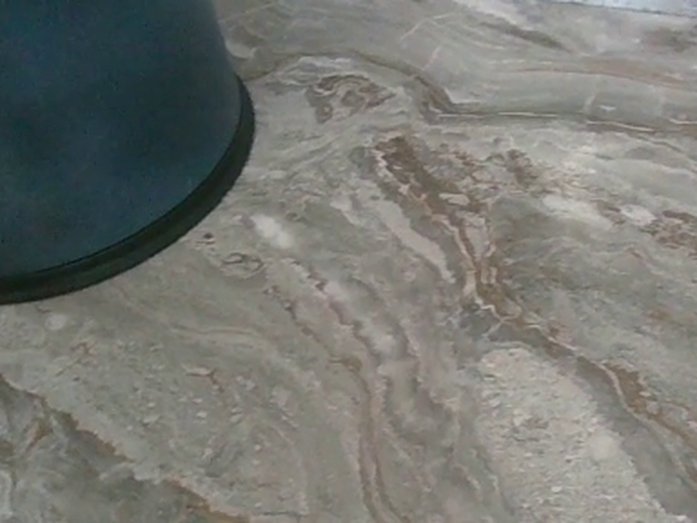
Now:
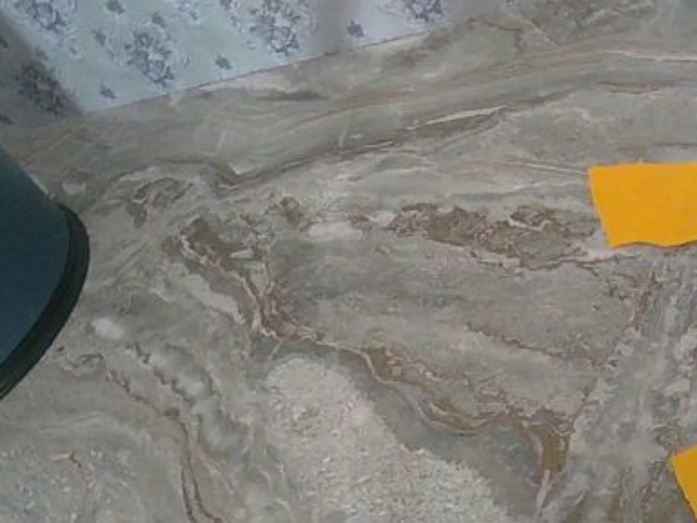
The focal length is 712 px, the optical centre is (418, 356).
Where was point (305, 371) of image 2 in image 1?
[532, 369]
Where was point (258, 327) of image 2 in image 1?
[472, 294]
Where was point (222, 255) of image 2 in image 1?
[428, 191]
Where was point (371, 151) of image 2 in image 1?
[624, 132]
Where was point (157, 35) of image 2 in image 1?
out of view
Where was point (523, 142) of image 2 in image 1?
out of view
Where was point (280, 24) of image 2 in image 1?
out of view
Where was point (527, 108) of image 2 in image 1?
out of view
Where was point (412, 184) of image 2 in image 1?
[677, 188]
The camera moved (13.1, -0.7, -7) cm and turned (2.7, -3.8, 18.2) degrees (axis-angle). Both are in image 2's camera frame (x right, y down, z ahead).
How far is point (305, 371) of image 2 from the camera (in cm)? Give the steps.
In image 1: (532, 369)
Lens distortion: small
Corrected for the turn = (532, 369) rotated by (-2.7, 3.8, -18.2) degrees = (584, 358)
Disparity in x = 584 − 305 = 279 px
Pixels from centre = 584 − 418 = 166 px
Depth = (focal length × move right − pixels from centre × move ahead) ÷ disparity = (712 × 13.1 − 166 × (-7)) ÷ 279 = (9327.2 − (-1162)) ÷ 279 = 10489.2 ÷ 279 = 37.6 cm
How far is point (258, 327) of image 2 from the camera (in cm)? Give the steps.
In image 1: (472, 294)
Lens distortion: small
Corrected for the turn = (472, 294) rotated by (-2.7, 3.8, -18.2) degrees = (502, 306)
Disparity in x = 502 − 258 = 244 px
Pixels from centre = 502 − 418 = 84 px
Depth = (focal length × move right − pixels from centre × move ahead) ÷ disparity = (712 × 13.1 − 84 × (-7)) ÷ 244 = (9327.2 − (-588)) ÷ 244 = 9915.2 ÷ 244 = 40.6 cm
